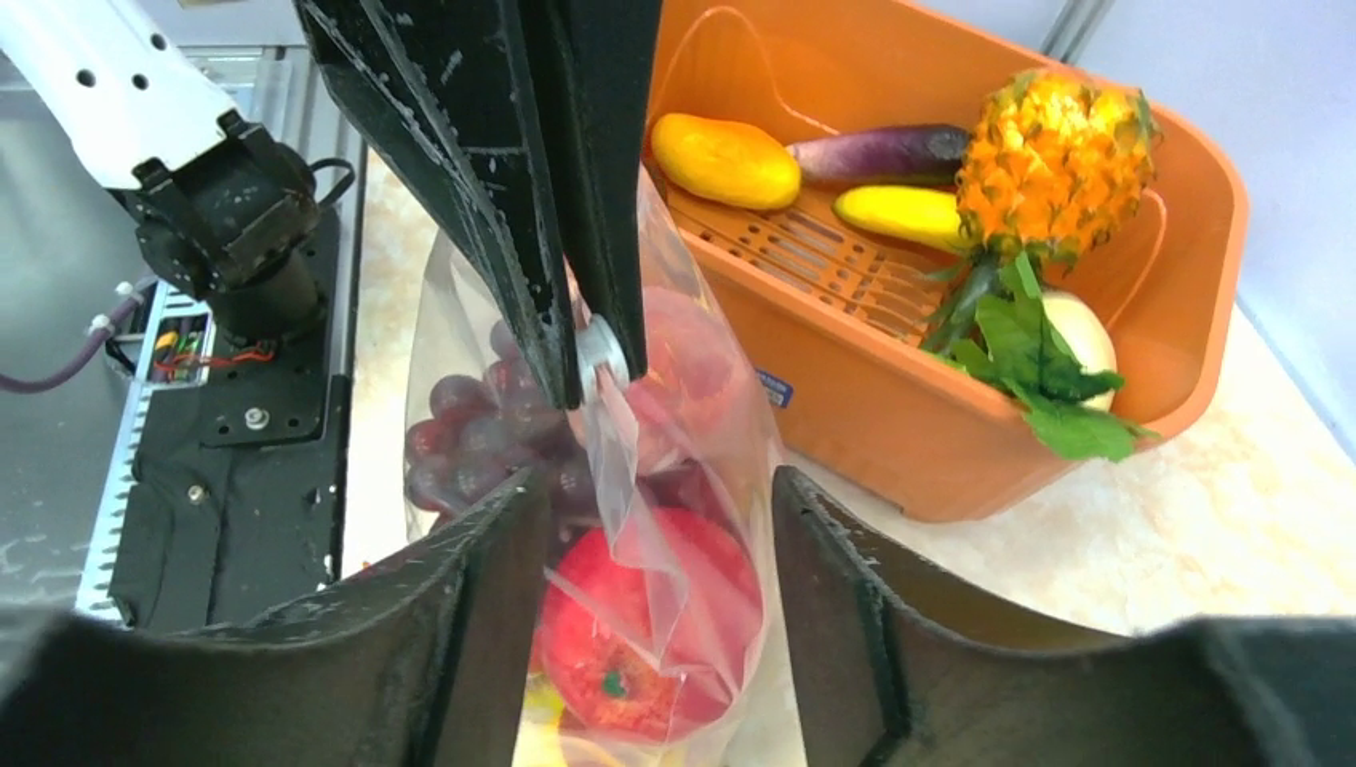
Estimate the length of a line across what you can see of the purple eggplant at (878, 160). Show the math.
Actual size: about 3.8 cm
Opposite edges: (878, 128), (878, 182)
Size in pixels = 182 - 128 = 54 px
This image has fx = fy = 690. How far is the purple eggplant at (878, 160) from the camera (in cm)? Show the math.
Distance = focal length * actual size / size in pixels = 690 * 3.8 / 54 = 48.6 cm
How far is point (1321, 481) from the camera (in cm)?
49.5
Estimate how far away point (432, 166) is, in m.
0.121
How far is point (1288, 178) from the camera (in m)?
0.560
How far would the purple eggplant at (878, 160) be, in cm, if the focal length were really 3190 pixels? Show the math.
Distance = focal length * actual size / size in pixels = 3190 * 3.8 / 54 = 224.5 cm
